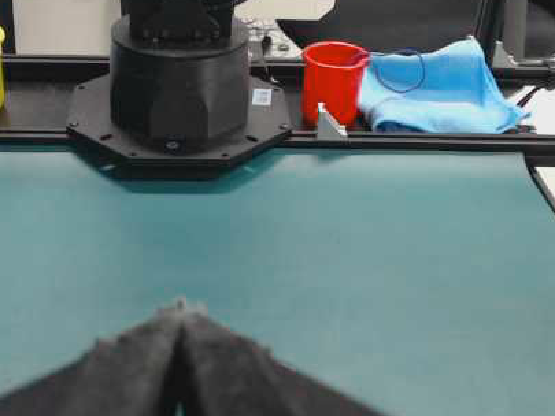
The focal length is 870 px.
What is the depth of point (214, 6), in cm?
76.4
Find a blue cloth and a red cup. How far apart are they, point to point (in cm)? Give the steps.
Blue cloth: at (437, 86), depth ~ 95.8 cm
Red cup: at (333, 80), depth ~ 87.4 cm
Difference across the image ~ 13.1 cm
Depth difference = 95.8 - 87.4 = 8.4 cm
Distance = sqrt(difference across the image**2 + depth difference**2) = sqrt(13.1**2 + 8.4**2) = 15.6 cm
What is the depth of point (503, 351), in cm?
58.2
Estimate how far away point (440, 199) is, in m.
0.778
